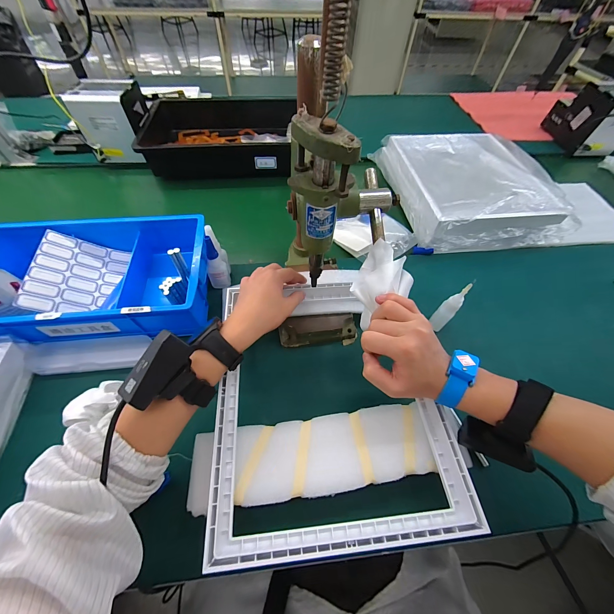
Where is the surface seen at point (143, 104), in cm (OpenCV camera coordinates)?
(-40.3, -49.8, 65.5)

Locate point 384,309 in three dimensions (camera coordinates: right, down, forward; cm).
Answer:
(8.8, 0.2, 30.3)

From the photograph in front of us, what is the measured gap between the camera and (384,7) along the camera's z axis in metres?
1.758

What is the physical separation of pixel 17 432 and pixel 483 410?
1.930 feet

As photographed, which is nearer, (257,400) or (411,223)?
(257,400)

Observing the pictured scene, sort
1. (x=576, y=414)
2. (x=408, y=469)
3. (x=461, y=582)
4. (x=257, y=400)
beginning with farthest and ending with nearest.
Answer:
(x=461, y=582) > (x=257, y=400) > (x=408, y=469) > (x=576, y=414)

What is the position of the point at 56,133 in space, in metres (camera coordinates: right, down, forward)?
(-0.683, -0.473, 0.725)

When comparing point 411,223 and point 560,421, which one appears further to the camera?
point 411,223

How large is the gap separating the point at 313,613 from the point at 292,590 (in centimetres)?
4.1

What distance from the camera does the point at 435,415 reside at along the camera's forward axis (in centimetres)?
33.3

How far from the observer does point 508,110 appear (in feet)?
2.947

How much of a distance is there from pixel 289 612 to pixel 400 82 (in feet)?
9.389

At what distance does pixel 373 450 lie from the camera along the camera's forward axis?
1.069 ft

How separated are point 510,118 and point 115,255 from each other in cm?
124.1

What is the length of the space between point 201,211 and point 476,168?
688 millimetres

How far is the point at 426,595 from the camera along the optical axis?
0.417 metres

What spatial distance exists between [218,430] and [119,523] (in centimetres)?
10.6

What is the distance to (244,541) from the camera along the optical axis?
0.267m

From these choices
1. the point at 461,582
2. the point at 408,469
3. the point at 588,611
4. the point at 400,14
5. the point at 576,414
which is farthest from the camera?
the point at 400,14

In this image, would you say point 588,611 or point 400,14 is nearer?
point 588,611

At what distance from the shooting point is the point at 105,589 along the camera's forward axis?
0.634 ft

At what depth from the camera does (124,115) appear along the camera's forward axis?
59.9 cm

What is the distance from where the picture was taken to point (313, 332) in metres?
0.419
